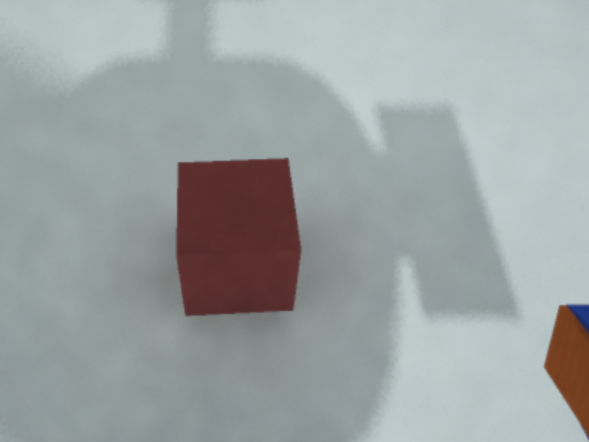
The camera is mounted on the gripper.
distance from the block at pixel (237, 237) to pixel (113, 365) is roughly 44 millimetres
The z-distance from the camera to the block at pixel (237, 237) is 135 millimetres.
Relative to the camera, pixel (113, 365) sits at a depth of 144 millimetres.
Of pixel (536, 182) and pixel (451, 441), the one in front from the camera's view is pixel (451, 441).
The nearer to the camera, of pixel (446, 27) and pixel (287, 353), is pixel (287, 353).
